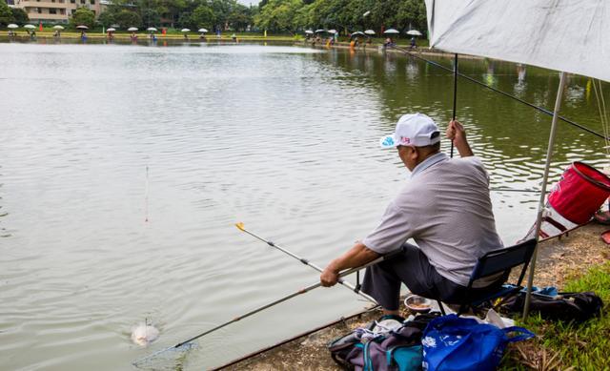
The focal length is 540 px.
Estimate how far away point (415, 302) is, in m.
3.385
